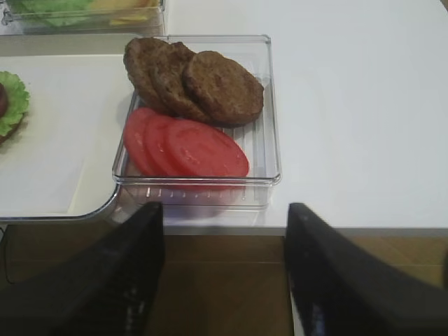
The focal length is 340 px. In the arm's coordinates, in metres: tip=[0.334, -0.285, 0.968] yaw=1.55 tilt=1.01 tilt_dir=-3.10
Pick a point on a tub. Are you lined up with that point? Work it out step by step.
Tub: at (255, 148)
Going straight down, the gripper lands at: (241, 331)
Error right in the image ≈ 0.017 m
Error up in the image ≈ 0.165 m
Image right, in the arm's axes = (cos(yaw), sin(yaw)) = (cos(1.55), sin(1.55)) = (0.021, 1.000)
Image up, in the arm's axes = (-sin(yaw), cos(yaw)) = (-1.000, 0.021)
Move = error right × image right + error up × image up = 0.017 × (0.021, 1.000) + 0.165 × (-1.000, 0.021) = (-0.165, 0.020) m
New position = tip + move = (0.334, -0.285) + (-0.165, 0.020) = (0.169, -0.265) m
Distance to move = √((-0.165)² + 0.020²) = 0.166 m
Lined up (within 0.02 m)? 0.166 ≥ 0.02, so no
